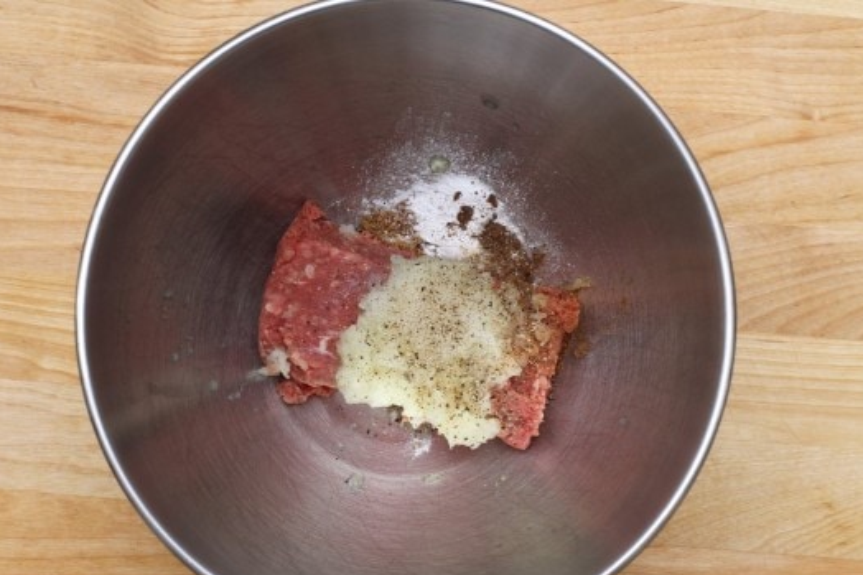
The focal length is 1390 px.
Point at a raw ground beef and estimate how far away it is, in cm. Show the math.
Position in the image: (331, 308)
Opposite edges: (269, 285), (552, 374)
Span in pixels = √((552 - 269)² + (374 - 285)²) = 297 px
Real span ≈ 11.3 cm
Distance = focal length · real span / span in pixels = 1390 · 11.3 / 297 = 52.9 cm
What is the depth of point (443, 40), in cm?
48.4
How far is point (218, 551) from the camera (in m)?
0.476
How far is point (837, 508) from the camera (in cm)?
52.7
